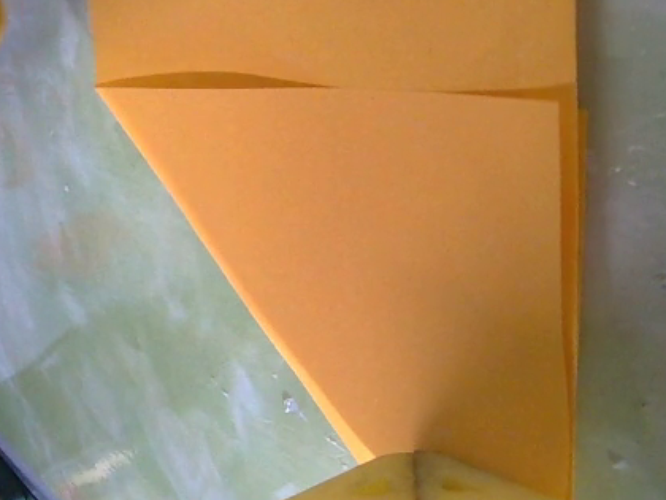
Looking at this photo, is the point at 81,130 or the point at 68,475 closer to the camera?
the point at 81,130

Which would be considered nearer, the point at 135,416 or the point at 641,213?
the point at 641,213

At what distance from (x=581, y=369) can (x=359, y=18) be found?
0.049m

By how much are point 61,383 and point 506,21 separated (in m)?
0.203

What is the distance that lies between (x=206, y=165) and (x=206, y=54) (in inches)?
0.73

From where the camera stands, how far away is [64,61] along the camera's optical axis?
143mm

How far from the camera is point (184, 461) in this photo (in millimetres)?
161

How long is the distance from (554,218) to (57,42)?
0.123m

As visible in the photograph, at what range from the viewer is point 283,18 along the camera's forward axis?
0.085 meters

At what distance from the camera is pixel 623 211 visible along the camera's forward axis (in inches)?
2.34

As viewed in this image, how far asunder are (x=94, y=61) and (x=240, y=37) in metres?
0.053

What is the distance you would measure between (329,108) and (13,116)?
0.127 metres

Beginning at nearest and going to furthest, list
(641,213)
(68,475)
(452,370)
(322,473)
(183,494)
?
(641,213) < (452,370) < (322,473) < (183,494) < (68,475)

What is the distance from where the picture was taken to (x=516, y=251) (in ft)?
0.223

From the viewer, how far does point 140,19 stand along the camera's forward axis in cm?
11.2

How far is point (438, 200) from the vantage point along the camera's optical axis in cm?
7.4

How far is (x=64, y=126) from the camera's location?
15.3 centimetres

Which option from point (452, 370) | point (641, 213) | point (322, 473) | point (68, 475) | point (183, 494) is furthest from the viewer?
point (68, 475)

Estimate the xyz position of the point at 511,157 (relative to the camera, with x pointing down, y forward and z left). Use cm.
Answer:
(-1.0, 6.5, -1.9)

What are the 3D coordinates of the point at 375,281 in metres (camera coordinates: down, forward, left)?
(0.004, 0.086, -0.006)

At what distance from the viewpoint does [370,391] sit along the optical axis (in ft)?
0.309

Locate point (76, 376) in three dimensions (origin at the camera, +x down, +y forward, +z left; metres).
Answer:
(0.040, 0.204, 0.080)

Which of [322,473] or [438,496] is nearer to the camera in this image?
[438,496]
